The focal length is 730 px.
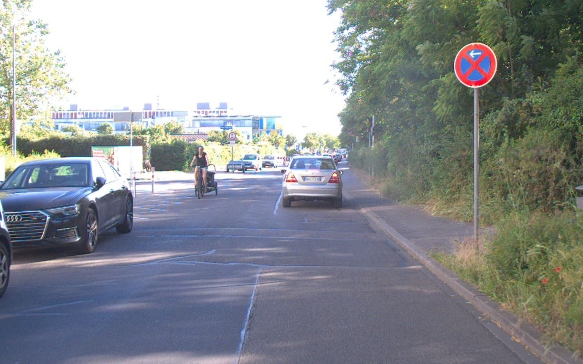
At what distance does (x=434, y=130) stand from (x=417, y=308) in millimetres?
15319

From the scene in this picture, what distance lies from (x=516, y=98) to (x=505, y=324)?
11.5m

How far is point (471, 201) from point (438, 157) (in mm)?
5496

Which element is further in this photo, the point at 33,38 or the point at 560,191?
the point at 33,38

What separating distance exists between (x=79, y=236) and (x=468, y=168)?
30.3ft

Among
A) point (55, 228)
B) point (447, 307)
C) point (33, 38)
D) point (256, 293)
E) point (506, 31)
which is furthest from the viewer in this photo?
point (33, 38)

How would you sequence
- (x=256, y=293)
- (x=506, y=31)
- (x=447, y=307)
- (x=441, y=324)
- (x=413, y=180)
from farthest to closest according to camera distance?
(x=413, y=180)
(x=506, y=31)
(x=256, y=293)
(x=447, y=307)
(x=441, y=324)

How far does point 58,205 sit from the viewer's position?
11.0 meters

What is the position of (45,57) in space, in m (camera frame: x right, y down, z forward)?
(-16.43, -7.94, 49.02)

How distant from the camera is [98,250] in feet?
38.8

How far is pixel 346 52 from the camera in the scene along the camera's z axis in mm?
29091

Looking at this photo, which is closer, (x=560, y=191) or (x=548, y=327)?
(x=548, y=327)

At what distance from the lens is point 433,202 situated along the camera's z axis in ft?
64.6

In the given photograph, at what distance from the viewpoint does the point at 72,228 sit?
1094 centimetres

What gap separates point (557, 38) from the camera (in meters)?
18.5

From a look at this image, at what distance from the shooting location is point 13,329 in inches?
257

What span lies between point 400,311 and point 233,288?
211cm

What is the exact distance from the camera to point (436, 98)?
20.7 meters

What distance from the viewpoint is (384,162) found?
31478mm

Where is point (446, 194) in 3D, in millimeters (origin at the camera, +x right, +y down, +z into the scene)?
(3788, 297, 17932)

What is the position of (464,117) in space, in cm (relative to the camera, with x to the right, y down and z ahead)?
(447, -158, 1883)

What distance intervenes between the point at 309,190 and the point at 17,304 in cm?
1265

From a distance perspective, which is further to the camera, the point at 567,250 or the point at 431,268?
the point at 431,268
